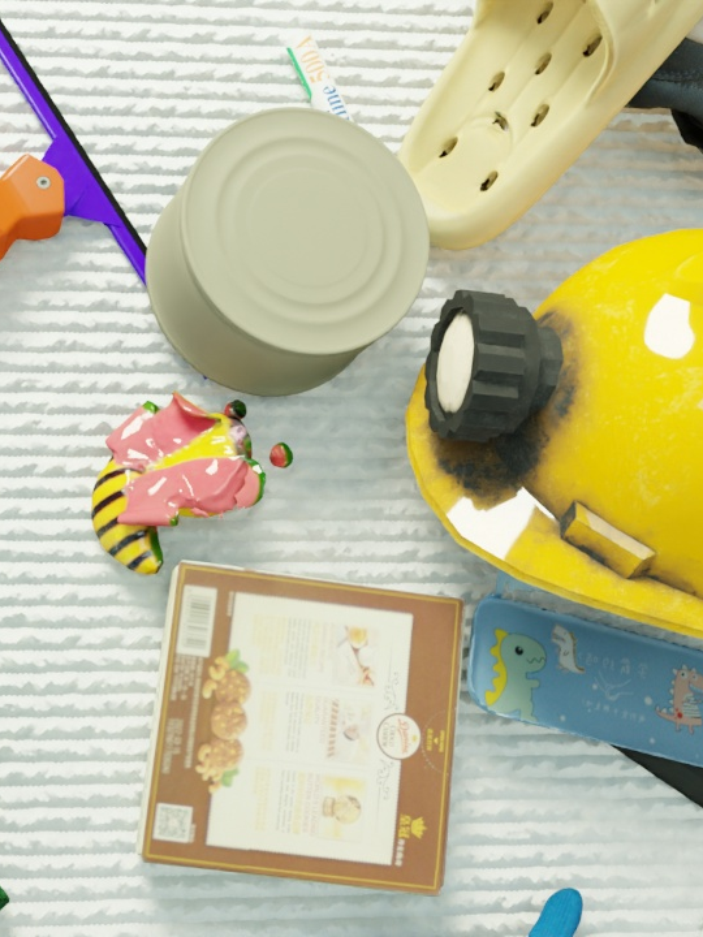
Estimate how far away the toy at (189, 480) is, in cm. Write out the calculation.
Opposite edges: (147, 401), (147, 575)
True size ≈ 8.7 cm
Size in the image = 575 − 401 = 174 px
Focal length ≈ 1190 px
Distance = focal length × true size / size in the image = 1190 × 8.7 / 174 = 59.5 cm
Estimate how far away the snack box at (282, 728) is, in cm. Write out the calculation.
Opposite edges: (154, 709), (453, 745)
True size ≈ 14.8 cm
Size in the image = √((453 − 154)² + (745 − 709)²) = 301 px
Distance = focal length × true size / size in the image = 1190 × 14.8 / 301 = 58.5 cm
